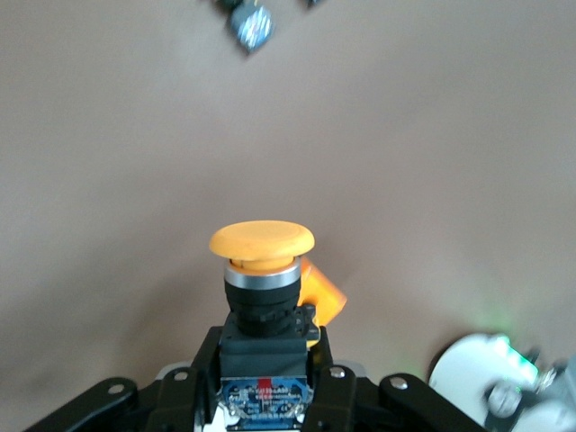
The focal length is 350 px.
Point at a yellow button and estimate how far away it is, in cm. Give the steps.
Position in the image: (256, 245)
Edge pixels: (210, 245), (313, 245)
Size in pixels = 313 - 210 = 103 px
Real size ≈ 4.0 cm
Depth = focal length * real size / size in pixels = 350 * 4.0 / 103 = 13.6 cm
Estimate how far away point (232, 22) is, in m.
0.362
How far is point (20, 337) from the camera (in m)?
0.412
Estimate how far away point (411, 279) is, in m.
0.557
